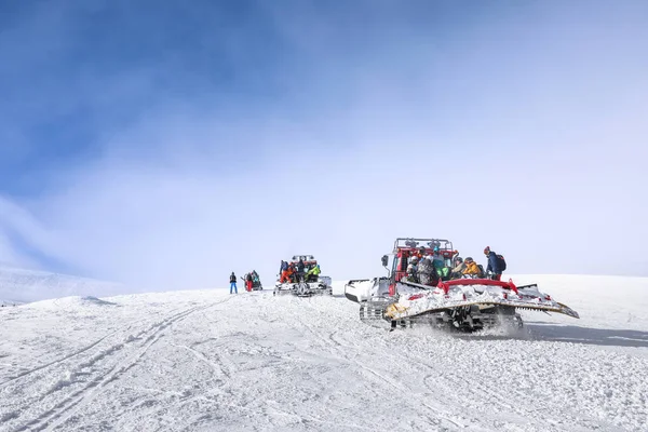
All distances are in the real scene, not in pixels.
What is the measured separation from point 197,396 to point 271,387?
2.61 feet

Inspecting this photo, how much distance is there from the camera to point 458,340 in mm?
8625

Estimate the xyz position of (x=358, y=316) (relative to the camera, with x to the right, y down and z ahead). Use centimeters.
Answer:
(96, 285, 1341)

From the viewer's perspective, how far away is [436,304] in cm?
888

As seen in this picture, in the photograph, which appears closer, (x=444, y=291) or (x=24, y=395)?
(x=24, y=395)

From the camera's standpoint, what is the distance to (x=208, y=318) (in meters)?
12.6

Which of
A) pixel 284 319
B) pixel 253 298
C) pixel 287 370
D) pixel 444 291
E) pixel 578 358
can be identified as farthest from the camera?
pixel 253 298

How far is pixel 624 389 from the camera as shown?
196 inches

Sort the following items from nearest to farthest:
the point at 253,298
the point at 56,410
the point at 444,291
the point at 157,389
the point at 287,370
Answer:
the point at 56,410 < the point at 157,389 < the point at 287,370 < the point at 444,291 < the point at 253,298

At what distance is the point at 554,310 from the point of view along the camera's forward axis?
8.76 metres

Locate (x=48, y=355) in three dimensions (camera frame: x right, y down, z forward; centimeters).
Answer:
(-388, 197, 668)

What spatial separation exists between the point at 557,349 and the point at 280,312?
8518mm

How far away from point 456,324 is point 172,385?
21.9 feet

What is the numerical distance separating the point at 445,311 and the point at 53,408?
281 inches

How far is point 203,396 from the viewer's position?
4.49 m

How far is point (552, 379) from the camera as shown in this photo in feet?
17.7

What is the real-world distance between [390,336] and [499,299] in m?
2.16

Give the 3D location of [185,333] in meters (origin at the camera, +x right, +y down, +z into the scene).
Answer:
(-2.73, 2.30, 9.34)

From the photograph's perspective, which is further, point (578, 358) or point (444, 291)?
point (444, 291)

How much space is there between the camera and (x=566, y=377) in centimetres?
552

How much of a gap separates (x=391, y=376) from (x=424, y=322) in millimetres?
4450

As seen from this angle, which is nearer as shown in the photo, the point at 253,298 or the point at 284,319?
the point at 284,319

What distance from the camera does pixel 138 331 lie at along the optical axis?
9.48m
